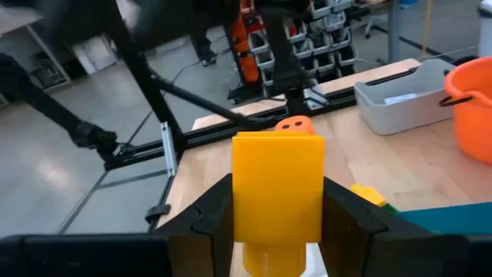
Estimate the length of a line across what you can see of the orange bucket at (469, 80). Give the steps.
Physical span ~ 15.1 cm
Opposite edges: (465, 63), (465, 152)
Apparent span = 152 - 63 = 89 px
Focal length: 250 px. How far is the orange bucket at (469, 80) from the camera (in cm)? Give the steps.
Depth = focal length * physical span / apparent span = 250 * 15.1 / 89 = 42.4 cm
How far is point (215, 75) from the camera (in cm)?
394.4
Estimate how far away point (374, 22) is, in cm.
345.5
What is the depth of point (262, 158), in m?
0.08
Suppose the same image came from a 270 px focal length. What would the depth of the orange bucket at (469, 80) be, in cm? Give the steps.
Depth = focal length * physical span / apparent span = 270 * 15.1 / 89 = 45.8 cm
